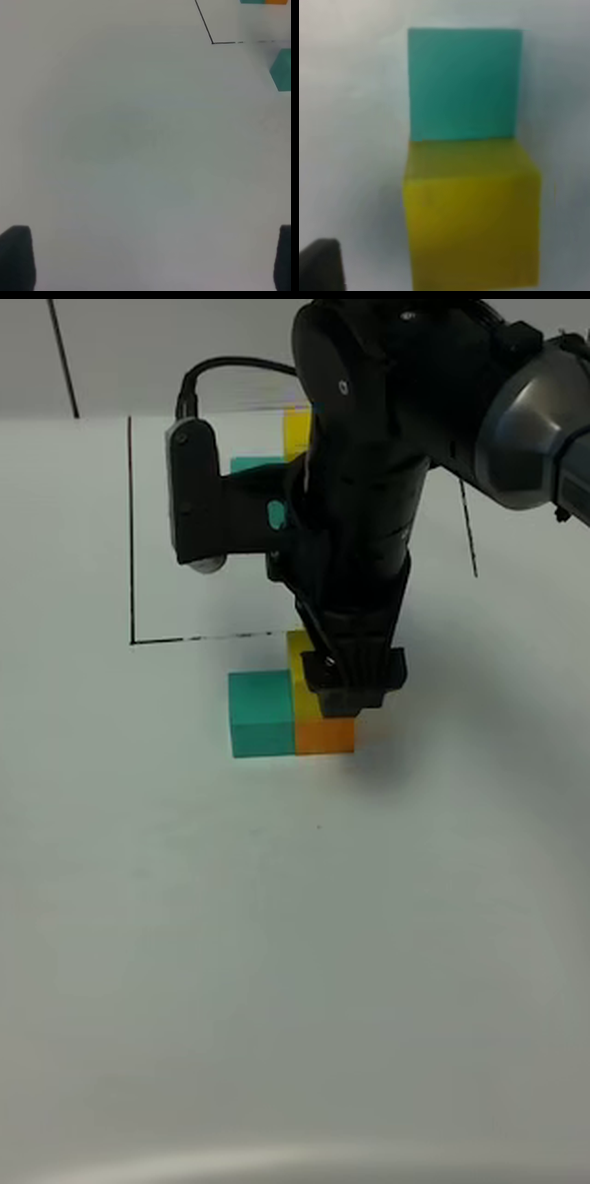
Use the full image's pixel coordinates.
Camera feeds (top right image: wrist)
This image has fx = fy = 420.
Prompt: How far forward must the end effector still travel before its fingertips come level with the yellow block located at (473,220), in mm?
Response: 13 millimeters

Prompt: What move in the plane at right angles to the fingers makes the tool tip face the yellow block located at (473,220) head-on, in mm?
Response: Left by 0 millimeters, up by 4 millimeters

